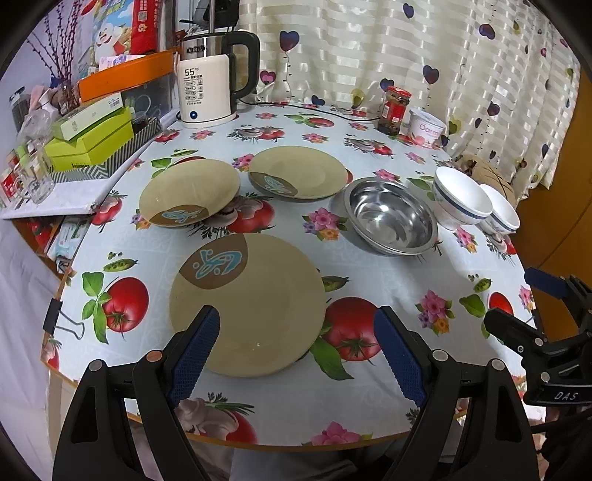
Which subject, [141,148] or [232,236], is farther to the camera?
[141,148]

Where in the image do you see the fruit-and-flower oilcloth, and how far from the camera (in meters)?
(389, 266), 0.253 meters

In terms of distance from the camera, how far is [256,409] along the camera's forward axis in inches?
5.97

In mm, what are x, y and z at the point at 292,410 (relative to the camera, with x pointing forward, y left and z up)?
(154, 2, -134)

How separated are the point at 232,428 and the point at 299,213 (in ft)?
0.831

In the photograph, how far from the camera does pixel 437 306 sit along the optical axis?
223mm

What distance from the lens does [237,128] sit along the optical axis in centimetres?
44.9

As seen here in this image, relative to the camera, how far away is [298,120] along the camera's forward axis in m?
0.507

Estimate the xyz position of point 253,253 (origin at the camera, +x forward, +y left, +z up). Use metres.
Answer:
(0.239, 0.043, -0.005)

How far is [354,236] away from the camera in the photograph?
10.88 inches

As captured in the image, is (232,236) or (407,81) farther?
(407,81)

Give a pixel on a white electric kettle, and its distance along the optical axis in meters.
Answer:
[209, 89], 0.385 meters

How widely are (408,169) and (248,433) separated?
49.5 centimetres

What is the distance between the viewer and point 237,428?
0.138m

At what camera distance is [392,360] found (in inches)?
3.49

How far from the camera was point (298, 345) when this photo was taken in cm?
18.0

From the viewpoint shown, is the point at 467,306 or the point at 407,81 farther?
the point at 407,81

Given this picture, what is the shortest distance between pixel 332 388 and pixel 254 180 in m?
0.264

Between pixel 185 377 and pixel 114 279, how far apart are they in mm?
220
